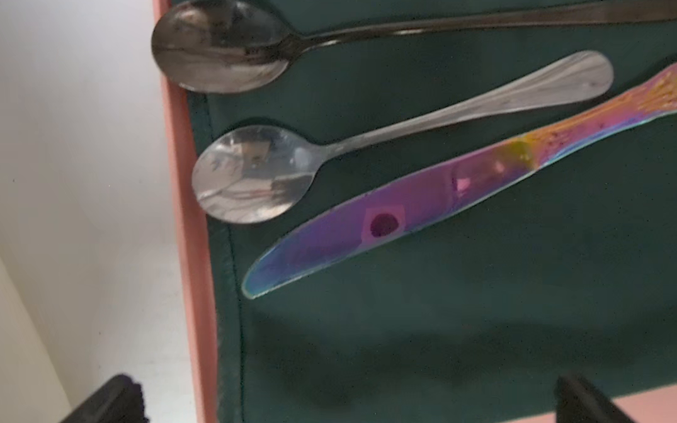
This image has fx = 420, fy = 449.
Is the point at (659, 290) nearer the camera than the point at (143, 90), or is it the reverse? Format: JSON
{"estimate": "point at (659, 290)"}
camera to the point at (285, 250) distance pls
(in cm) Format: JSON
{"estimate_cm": 16.9}
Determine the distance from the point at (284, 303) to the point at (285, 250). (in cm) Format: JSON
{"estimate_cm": 1.9}
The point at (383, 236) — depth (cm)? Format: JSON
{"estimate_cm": 16.6}
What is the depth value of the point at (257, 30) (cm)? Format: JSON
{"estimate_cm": 16.5}
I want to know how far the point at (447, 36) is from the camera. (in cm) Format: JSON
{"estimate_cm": 16.8}
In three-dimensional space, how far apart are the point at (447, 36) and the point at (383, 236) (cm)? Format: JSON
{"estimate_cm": 8.1}
